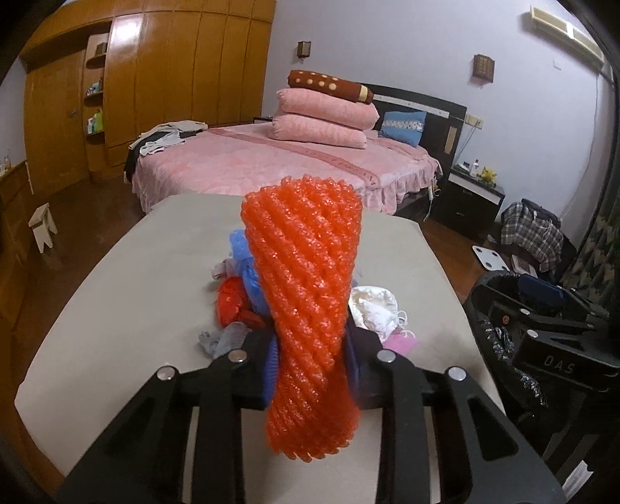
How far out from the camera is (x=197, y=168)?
2.545ft

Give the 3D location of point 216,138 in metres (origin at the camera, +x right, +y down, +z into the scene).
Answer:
(-0.611, -0.745, 1.306)

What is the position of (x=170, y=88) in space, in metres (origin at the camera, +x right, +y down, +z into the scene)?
(-1.719, -2.015, 1.971)

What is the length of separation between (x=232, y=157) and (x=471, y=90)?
6.773 ft

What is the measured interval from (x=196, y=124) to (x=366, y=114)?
1.316 m

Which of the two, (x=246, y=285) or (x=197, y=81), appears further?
(x=197, y=81)

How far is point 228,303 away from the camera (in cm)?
22.0

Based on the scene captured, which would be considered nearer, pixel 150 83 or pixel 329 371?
pixel 329 371

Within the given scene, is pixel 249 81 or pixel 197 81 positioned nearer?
pixel 197 81

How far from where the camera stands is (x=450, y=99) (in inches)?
60.17

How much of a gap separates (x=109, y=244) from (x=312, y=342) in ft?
5.677

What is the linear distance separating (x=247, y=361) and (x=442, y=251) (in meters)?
1.606

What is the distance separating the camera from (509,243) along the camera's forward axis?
1.420m

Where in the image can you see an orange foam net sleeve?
(305, 279)

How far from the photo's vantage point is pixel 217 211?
44.1 cm

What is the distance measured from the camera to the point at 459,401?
0.052 metres

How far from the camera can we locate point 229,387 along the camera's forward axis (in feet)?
0.203

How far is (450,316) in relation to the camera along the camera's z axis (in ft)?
0.931
